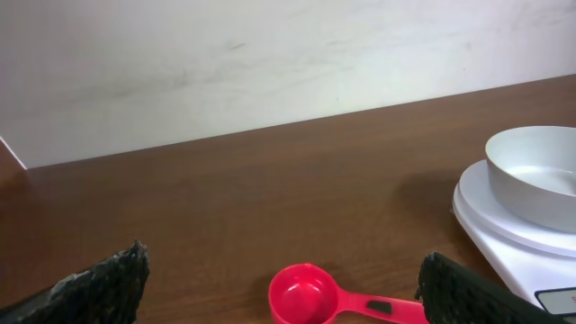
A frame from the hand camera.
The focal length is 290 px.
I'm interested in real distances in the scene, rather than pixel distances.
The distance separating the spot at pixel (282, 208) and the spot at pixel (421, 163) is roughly 8.4 inches.
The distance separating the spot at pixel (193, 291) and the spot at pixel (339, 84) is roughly 18.1 inches.
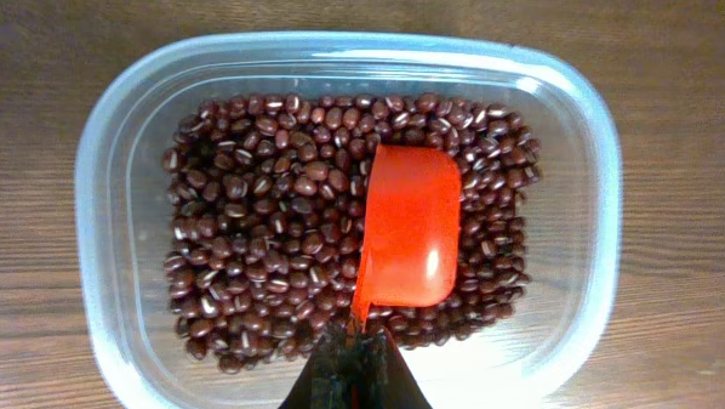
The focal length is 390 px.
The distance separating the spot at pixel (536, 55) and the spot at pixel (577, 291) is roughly 5.1 inches.
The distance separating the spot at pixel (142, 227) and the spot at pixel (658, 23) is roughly 11.2 inches.
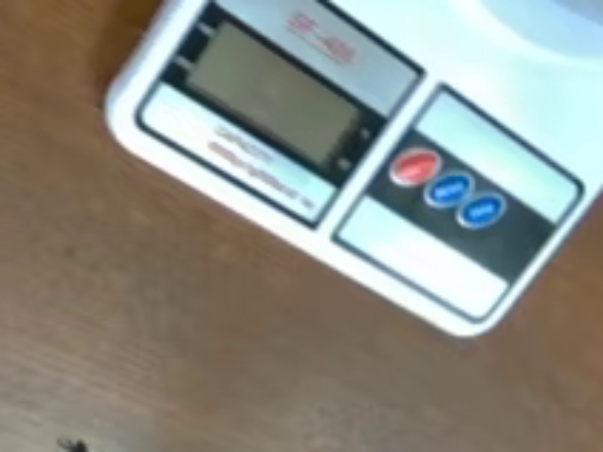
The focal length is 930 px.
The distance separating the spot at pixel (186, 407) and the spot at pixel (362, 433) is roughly 2.7 inches.
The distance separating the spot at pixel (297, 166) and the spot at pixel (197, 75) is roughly 1.6 inches.
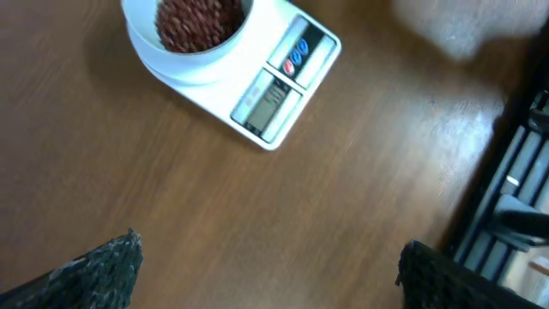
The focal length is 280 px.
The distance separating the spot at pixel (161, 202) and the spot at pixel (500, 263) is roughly 15.1 inches.
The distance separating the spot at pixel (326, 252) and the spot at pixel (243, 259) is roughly 3.7 inches.
